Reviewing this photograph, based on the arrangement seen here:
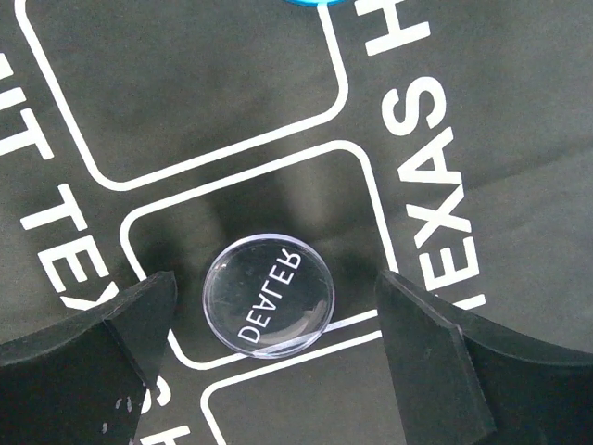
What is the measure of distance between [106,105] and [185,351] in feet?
0.319

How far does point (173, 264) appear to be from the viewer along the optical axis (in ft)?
0.488

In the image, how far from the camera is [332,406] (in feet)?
0.565

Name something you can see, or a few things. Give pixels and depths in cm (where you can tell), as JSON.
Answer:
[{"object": "printed box mid-mat", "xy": [535, 140], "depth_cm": 14.8}, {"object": "clear DEALER button", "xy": [269, 294]}]

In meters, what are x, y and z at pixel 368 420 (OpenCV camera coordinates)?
(0.031, 0.087, 0.176)

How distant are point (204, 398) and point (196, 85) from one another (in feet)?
0.406

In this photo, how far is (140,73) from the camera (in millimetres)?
130

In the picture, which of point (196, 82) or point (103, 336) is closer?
point (103, 336)

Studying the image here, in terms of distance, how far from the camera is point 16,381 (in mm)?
59

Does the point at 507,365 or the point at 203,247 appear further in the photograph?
the point at 203,247

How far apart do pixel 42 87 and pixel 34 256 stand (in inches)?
2.38

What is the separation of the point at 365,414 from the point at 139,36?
0.172 meters

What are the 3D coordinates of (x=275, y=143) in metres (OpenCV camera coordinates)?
(-0.007, -0.028, 0.140)

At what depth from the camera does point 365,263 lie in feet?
0.510

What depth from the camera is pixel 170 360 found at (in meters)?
0.160

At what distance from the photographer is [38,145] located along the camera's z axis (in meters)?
0.133

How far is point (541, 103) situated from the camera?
0.475 feet

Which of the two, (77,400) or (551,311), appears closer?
(77,400)
